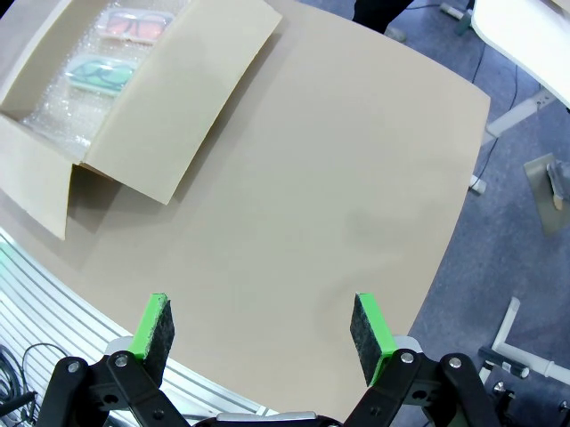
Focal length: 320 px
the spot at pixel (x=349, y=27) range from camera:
0.460 metres.
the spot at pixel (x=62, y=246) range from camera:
0.431 metres.
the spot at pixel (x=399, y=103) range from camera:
0.445 metres.
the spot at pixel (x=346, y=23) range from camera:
0.461 metres.
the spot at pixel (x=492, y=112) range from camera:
1.340 metres.
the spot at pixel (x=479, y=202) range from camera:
1.306 metres.
